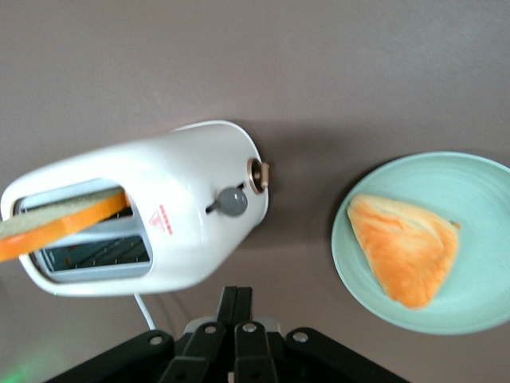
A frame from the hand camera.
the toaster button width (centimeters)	2.7
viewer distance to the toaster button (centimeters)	23.1
